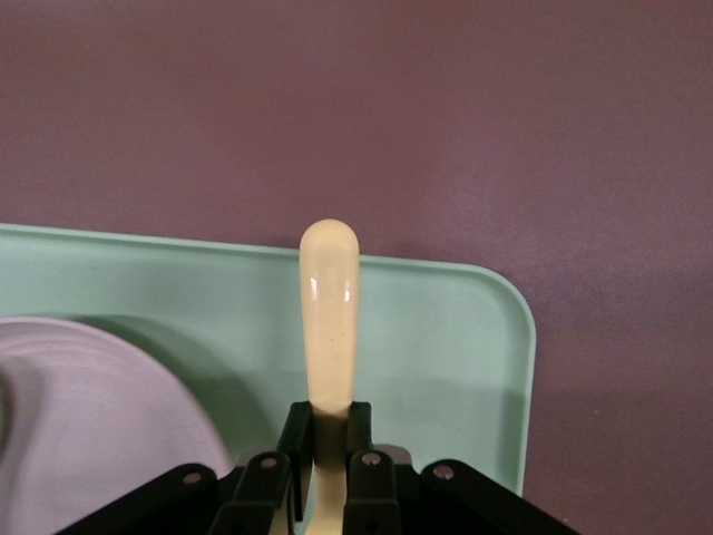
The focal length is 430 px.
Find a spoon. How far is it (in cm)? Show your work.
Pixel: (328, 245)
Edges: (308, 377), (353, 377)
Size in pixels = 353 - 308 = 45 px
Physical size: about 1.6 cm
Depth = focal length * physical size / size in pixels = 430 * 1.6 / 45 = 15.3 cm
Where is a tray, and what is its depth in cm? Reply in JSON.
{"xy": [447, 342], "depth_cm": 21.2}
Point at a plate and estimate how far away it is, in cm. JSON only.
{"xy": [97, 418], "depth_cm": 21.5}
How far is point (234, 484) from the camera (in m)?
0.12
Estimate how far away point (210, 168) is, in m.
0.22
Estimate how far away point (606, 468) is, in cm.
21.0
